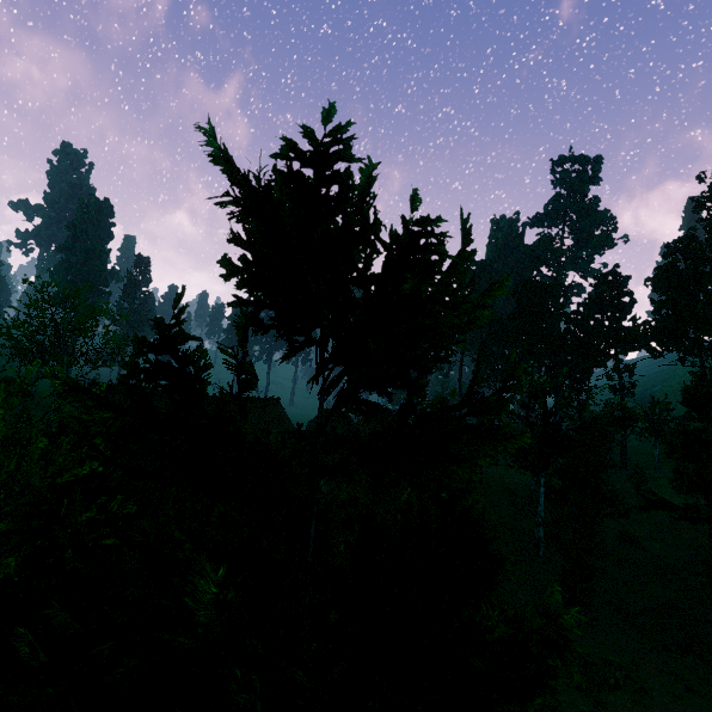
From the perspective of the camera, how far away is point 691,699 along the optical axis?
51.2 feet

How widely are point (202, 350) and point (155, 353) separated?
0.34 m

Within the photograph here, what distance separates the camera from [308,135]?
209cm

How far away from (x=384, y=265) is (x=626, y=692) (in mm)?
22149

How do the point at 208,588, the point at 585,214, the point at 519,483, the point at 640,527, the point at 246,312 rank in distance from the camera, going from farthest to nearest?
the point at 585,214, the point at 519,483, the point at 640,527, the point at 246,312, the point at 208,588

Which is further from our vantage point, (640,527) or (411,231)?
(640,527)

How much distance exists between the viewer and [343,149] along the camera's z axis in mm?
2043

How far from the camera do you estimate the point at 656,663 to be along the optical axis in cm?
1770

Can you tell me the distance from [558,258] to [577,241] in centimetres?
1082

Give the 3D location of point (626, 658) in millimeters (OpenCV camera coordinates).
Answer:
(12354, 13791, 17764)

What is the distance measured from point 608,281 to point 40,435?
2829 inches

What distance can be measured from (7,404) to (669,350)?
65.8m

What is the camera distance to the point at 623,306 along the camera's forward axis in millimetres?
57697

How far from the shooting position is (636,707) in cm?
1480

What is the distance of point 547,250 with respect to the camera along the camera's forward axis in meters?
73.9

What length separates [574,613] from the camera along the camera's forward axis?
324 cm

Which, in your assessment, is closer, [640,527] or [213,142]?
[213,142]

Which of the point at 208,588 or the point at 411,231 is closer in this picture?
the point at 208,588

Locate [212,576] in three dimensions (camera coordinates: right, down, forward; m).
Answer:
(-0.54, 0.82, 1.43)

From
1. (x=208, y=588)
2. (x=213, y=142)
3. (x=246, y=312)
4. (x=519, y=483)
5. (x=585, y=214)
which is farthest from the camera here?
(x=585, y=214)

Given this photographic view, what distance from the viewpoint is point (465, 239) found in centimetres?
288

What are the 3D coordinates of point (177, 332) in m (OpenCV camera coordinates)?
(-0.96, -0.13, 2.04)

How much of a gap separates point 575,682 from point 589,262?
253 ft
